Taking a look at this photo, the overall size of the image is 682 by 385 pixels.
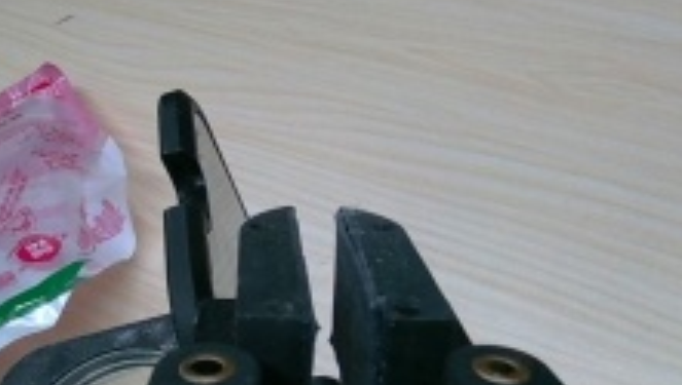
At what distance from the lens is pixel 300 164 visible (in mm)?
353

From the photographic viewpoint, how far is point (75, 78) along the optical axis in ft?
1.449

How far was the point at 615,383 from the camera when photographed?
25.0 centimetres

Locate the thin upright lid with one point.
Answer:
[202,198]

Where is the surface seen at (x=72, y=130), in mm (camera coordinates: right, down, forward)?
(-147, -34, 355)

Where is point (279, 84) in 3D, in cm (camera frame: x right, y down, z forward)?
(-3.8, -6.5, 40.5)

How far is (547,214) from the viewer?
31.0 cm

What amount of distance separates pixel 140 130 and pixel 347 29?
5.76 inches

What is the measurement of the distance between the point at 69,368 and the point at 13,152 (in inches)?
7.30

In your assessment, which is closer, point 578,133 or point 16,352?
point 16,352

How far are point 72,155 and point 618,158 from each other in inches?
10.44

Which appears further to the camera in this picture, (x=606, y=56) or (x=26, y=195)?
(x=606, y=56)

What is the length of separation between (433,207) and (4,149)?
0.218m

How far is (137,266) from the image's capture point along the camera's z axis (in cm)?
31.6

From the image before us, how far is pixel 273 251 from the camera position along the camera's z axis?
9.2cm

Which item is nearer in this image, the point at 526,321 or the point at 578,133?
the point at 526,321

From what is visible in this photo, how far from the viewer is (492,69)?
0.388 m

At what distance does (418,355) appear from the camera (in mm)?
77
